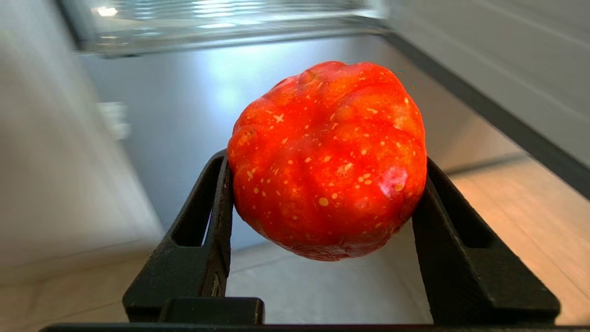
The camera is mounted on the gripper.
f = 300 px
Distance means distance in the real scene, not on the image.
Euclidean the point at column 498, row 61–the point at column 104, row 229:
109.7 centimeters
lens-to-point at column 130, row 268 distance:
106.1 centimeters
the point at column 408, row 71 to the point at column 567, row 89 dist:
56.5 centimeters
